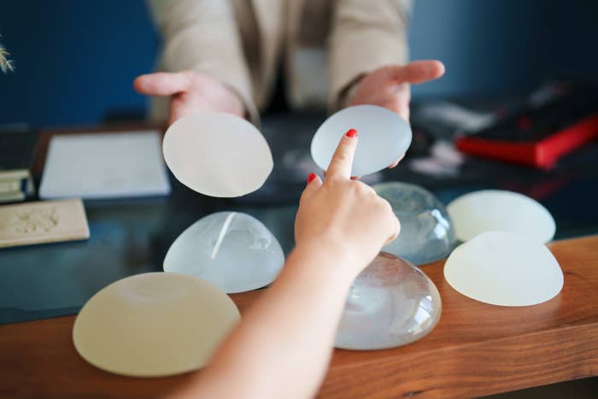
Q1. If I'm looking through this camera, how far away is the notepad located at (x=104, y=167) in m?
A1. The camera is 1.05 m from the notepad located at (x=104, y=167).

